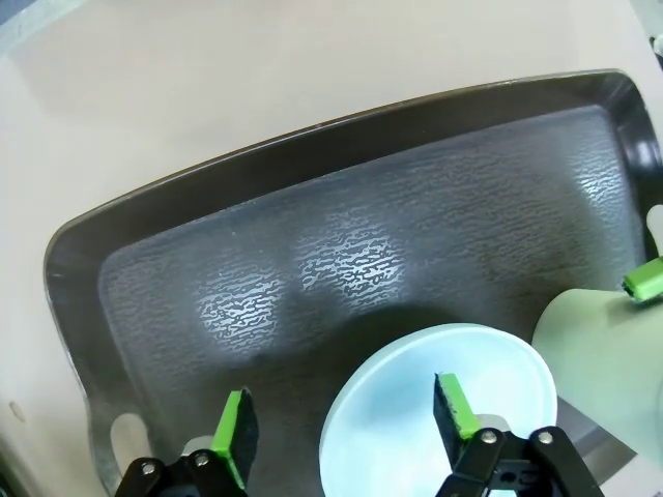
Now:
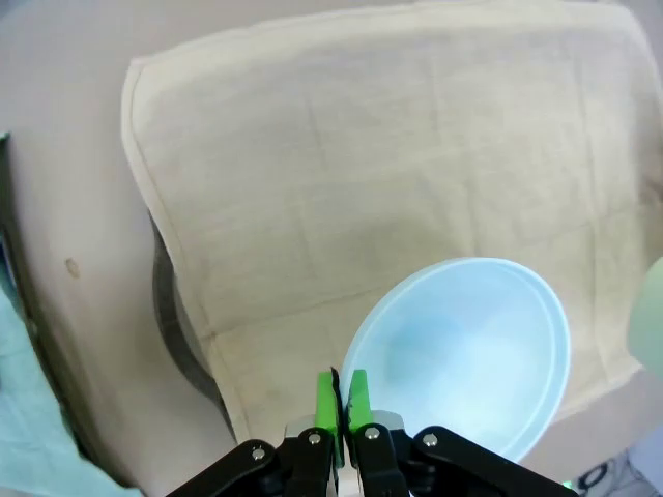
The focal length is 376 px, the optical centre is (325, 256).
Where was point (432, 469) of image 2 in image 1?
on the gripper
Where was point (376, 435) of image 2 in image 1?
on the gripper
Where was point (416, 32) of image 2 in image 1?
[367, 108]
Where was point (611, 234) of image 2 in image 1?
hidden
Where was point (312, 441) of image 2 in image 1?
on the gripper
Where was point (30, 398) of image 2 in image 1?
out of view
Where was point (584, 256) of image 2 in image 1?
hidden
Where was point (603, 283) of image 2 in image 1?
hidden
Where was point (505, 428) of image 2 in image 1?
out of view
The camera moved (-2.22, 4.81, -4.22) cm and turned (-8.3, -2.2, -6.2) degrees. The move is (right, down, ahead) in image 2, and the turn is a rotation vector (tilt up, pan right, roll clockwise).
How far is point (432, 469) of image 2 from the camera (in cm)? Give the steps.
Match in image 1: it moves with the camera, so can't triangulate
Depth ≈ 8.7 cm
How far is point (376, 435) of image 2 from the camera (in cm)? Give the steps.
Match in image 1: it moves with the camera, so can't triangulate
Depth ≈ 9.7 cm
